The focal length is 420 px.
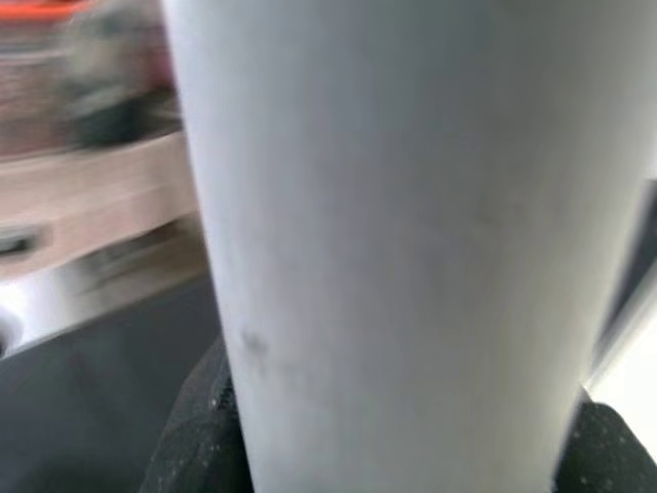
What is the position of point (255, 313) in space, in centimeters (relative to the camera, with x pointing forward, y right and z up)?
(6.0, -1.1, -1.0)

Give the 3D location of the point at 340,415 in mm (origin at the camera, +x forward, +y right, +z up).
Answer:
(61, 2, -25)

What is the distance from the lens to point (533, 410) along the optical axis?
6.1 cm

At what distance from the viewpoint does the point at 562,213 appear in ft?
0.157

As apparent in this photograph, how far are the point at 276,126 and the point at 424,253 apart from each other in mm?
22

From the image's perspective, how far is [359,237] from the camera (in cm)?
5.0

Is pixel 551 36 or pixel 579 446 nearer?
pixel 551 36

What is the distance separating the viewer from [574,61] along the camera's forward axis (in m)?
0.041

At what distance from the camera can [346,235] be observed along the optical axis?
0.050 m

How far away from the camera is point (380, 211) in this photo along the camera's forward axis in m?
0.048

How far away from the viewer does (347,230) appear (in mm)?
50

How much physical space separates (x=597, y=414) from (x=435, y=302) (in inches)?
1.48

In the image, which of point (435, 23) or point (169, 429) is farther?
point (169, 429)

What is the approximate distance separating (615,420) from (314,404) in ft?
0.151

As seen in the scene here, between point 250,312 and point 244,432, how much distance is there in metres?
0.021

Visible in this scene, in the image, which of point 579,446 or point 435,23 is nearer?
point 435,23

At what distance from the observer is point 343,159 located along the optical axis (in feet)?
0.151

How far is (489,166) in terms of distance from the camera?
45 millimetres

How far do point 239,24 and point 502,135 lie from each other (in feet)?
0.097

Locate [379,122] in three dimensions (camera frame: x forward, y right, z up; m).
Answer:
(0.044, 0.005, 0.013)
